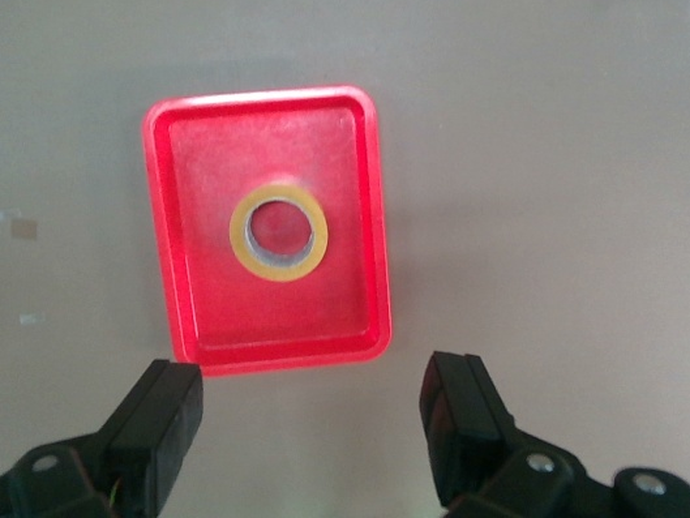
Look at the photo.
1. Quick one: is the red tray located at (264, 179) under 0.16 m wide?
no
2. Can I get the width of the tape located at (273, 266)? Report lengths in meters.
approx. 0.112 m
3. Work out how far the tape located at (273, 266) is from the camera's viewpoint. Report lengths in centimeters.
approx. 59.0 cm
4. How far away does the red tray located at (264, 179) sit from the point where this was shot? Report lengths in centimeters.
approx. 60.6 cm
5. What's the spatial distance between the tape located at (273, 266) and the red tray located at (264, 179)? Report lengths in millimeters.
approx. 105 mm
